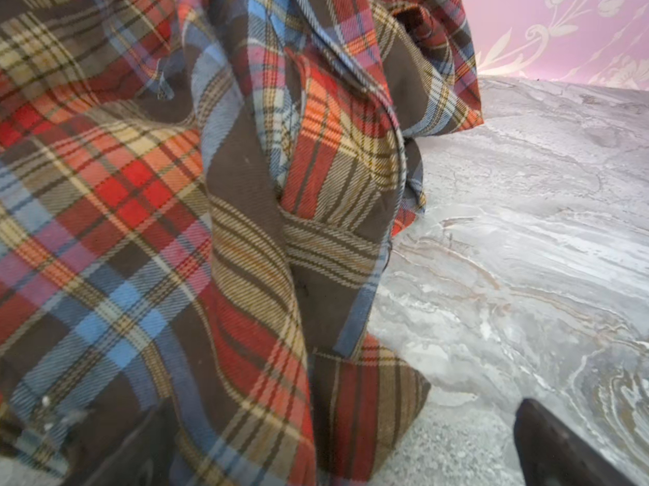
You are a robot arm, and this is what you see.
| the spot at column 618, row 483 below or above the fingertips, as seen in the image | below |
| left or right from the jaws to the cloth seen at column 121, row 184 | left |
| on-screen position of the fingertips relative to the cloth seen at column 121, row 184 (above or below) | below |
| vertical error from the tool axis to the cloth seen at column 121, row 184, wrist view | 2 inches up |
